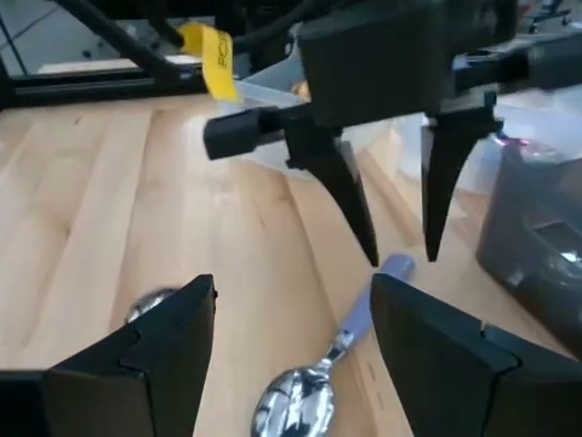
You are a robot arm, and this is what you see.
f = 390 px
1. How far should the hand move laterally to line up with the lavender handle at x=358, y=319 in millimeters? Roughly is fine. Just the number. Count right as positive.
+47
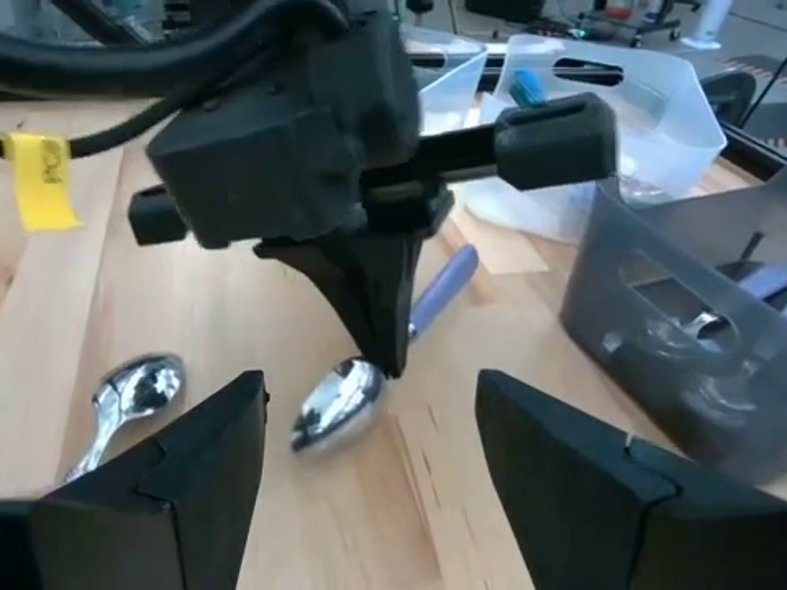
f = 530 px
2. How far should the hand move laterally to line up with the lavender handle at x=441, y=285 in millimeters? Roughly is fine. Just the number. Positive means right.
+50
